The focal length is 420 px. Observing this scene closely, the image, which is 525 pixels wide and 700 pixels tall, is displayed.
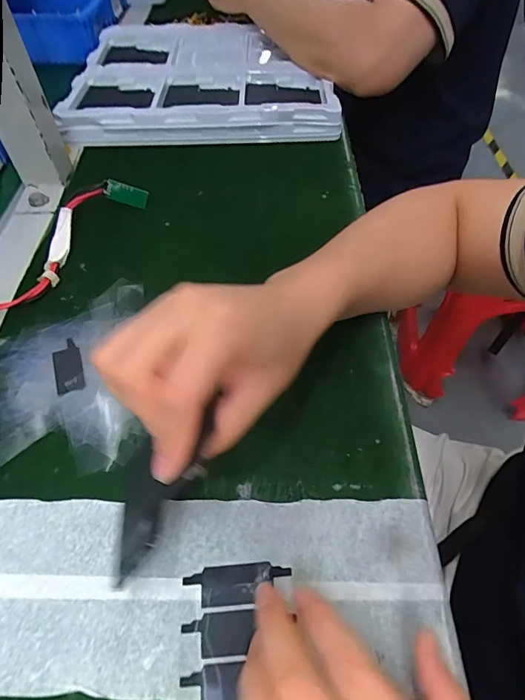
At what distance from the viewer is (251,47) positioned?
57.1cm

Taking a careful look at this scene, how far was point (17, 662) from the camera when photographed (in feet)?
0.67

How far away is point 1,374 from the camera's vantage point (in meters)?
0.30

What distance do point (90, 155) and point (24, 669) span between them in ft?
1.52

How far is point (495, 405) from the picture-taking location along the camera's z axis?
1110 millimetres

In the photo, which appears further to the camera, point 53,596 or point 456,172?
point 456,172

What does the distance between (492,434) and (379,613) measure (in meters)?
1.08

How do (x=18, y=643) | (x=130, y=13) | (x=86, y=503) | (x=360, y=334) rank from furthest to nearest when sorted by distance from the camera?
(x=130, y=13)
(x=360, y=334)
(x=86, y=503)
(x=18, y=643)

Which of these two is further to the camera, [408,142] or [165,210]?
[408,142]

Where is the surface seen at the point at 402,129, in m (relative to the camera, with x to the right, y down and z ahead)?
(0.221, -0.349, 0.670)

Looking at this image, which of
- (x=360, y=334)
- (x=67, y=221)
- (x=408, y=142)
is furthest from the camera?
(x=408, y=142)

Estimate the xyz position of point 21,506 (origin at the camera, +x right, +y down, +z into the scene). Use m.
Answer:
(-0.142, 0.092, 0.248)

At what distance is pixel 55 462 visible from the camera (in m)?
0.26

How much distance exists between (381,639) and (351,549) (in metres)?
0.04

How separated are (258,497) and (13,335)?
0.727ft

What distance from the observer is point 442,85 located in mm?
680

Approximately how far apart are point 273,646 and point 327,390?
0.513ft

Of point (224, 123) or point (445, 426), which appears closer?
point (224, 123)

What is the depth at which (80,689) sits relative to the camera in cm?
19.8

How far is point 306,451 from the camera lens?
266 millimetres

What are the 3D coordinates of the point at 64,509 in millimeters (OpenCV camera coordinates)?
(-116, 93, 247)

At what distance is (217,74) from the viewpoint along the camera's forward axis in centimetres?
52.4

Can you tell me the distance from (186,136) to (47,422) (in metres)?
0.34
